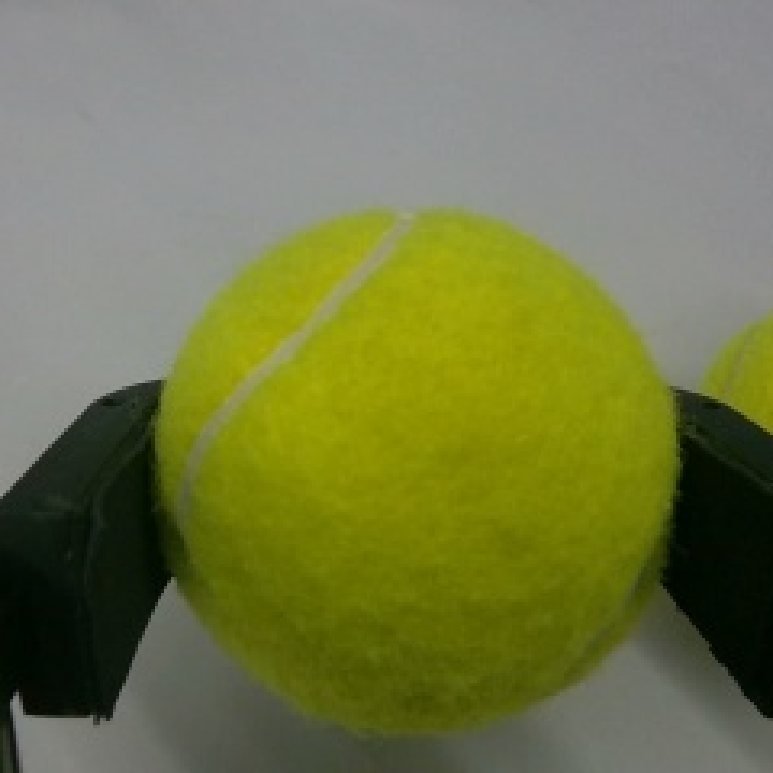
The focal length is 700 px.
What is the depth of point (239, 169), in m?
0.200
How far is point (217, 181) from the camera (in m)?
0.197
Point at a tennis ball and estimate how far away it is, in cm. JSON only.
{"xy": [417, 423], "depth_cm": 6.8}
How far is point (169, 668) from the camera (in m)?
0.135
